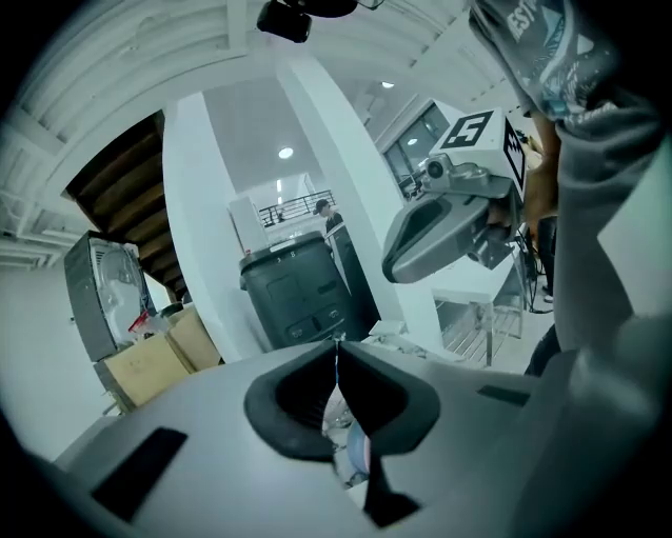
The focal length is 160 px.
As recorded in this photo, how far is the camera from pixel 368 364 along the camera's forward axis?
7.4 cm

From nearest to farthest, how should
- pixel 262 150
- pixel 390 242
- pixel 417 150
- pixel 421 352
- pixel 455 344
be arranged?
pixel 390 242
pixel 421 352
pixel 455 344
pixel 262 150
pixel 417 150

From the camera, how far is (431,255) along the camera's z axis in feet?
0.34

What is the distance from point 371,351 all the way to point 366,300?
3.770 ft

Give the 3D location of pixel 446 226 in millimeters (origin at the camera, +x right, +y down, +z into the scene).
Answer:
(82, -31, 103)

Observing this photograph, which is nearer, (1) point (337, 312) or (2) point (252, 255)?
(2) point (252, 255)

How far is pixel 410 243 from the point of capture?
0.388 ft

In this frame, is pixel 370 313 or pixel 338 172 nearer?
pixel 338 172

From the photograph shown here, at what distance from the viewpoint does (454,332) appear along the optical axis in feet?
3.39

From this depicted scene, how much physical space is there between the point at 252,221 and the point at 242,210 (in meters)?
0.19

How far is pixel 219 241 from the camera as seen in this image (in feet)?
3.42

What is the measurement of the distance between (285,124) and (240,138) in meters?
1.19

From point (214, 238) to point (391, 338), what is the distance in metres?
1.23

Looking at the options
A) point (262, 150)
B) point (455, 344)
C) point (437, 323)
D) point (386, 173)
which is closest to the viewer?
point (386, 173)

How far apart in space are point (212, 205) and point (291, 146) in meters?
4.11

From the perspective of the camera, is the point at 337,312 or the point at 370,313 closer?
the point at 337,312

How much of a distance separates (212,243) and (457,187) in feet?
3.92

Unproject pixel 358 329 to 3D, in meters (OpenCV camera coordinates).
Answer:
(0.144, 0.383, 0.968)

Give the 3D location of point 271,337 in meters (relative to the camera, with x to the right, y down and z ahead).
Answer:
(-0.372, 0.395, 0.834)

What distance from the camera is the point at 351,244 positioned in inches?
43.71

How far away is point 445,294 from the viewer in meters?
0.71

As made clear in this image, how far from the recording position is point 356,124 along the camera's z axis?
61.5cm

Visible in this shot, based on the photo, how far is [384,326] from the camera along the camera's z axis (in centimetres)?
61.2
